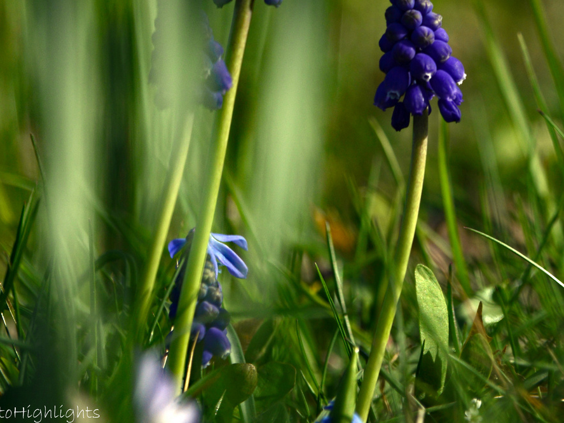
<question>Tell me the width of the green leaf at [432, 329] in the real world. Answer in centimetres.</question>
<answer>0.6 centimetres.</answer>
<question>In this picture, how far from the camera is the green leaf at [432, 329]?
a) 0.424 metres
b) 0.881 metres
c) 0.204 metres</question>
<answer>c)</answer>
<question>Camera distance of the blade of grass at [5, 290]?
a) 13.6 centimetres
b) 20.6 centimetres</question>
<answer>b)</answer>
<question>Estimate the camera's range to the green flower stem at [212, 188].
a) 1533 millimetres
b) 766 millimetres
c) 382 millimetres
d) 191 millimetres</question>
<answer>d)</answer>
